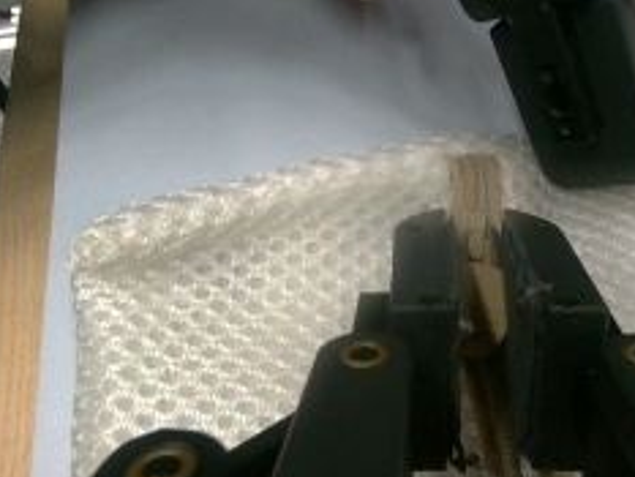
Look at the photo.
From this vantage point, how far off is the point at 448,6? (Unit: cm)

The camera is 15.0 cm from the point at 448,6.

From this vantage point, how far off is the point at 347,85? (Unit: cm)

The camera is 14.3 cm from the point at 347,85.

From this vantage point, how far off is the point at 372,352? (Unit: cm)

The camera is 6.9 cm from the point at 372,352.

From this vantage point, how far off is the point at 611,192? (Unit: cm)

The camera is 11.4 cm from the point at 611,192.

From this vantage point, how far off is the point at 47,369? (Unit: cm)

The camera is 12.1 cm from the point at 47,369.

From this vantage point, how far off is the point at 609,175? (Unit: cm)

The camera is 9.8 cm from the point at 609,175.

